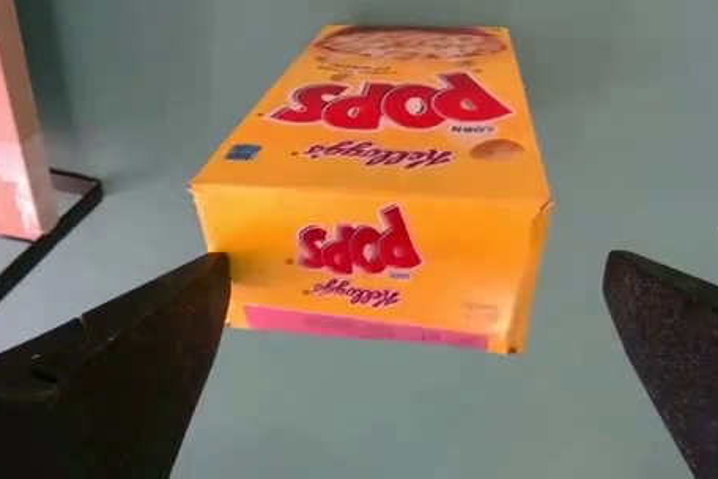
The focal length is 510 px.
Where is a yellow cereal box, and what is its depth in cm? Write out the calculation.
Location: (372, 186)
Opposite edges: (209, 162), (550, 195)
Apparent size = √((550 − 209)² + (195 − 162)²) = 343 px
Physical size ≈ 7.0 cm
Depth = focal length × physical size ÷ apparent size = 510 × 7.0 ÷ 343 = 10.4 cm
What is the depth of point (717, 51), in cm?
20.0
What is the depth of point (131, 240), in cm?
27.5
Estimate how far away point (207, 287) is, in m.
0.095
